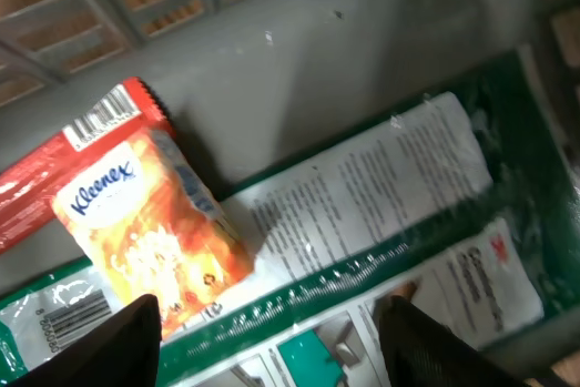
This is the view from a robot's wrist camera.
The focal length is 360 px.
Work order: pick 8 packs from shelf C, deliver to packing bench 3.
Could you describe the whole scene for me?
A grey plastic bin with slotted sides holds a few packaged items, seen from above. There is a small orange Kleenex pack, a shiny red wrapper with a barcode, and a big green-and-white package covered in printed text. Two dark gripper fingers reach in from the bottom edge.

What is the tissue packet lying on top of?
Partly on a large green-and-white packet

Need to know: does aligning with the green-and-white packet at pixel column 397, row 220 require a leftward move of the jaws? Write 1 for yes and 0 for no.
0

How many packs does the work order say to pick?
8 packs

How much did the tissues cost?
The photo can't tell me that.

